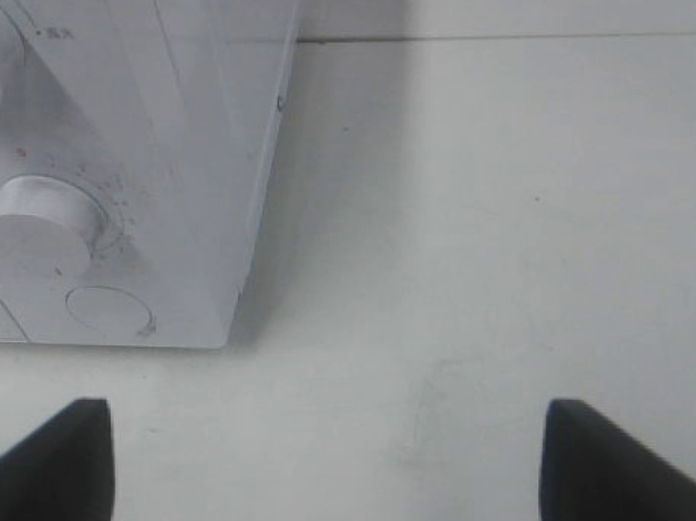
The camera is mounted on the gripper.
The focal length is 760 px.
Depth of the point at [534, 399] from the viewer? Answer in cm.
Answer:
It's about 32.8cm away.
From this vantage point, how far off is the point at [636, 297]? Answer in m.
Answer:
0.359m from the camera.
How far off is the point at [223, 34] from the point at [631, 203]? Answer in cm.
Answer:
22.4cm
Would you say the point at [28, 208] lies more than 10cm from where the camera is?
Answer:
yes
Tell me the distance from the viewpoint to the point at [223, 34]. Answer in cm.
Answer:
Its depth is about 31.1cm.
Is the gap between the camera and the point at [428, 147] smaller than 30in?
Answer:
yes
